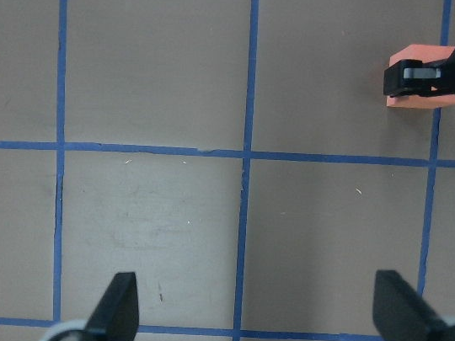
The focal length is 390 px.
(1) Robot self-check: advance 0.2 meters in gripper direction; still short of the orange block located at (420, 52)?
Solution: Yes.
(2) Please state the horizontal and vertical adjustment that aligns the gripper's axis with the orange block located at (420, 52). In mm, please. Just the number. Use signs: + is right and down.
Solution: [198, -125]
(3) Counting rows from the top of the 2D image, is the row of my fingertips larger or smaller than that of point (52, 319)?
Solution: Smaller.
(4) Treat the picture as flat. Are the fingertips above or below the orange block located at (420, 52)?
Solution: Below.
